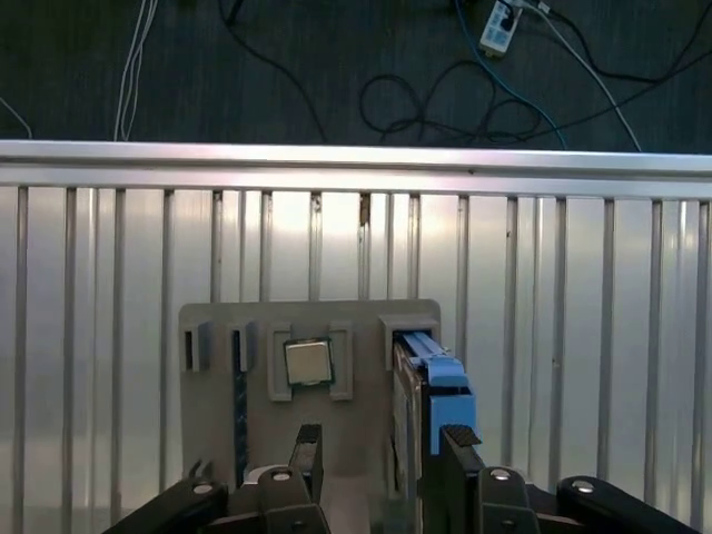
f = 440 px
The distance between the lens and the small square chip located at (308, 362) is 33.6 centimetres.
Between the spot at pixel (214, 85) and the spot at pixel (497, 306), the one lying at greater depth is the spot at pixel (214, 85).
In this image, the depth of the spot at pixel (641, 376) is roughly 35.7 centimetres.
